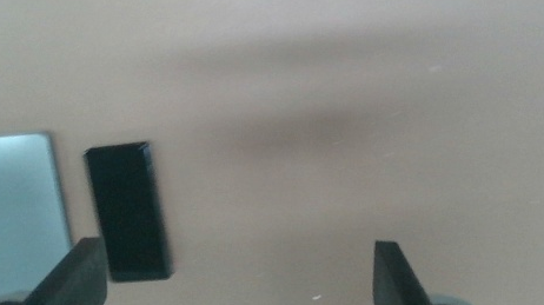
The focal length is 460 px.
Question: To be horizontally centred in the wrist-camera photo, does the phone at (127, 209) need to move right or left?
Answer: right

Question: Would a finger opening of 4 cm be too small for the phone at (127, 209)? Answer yes or no.
Answer: Yes.

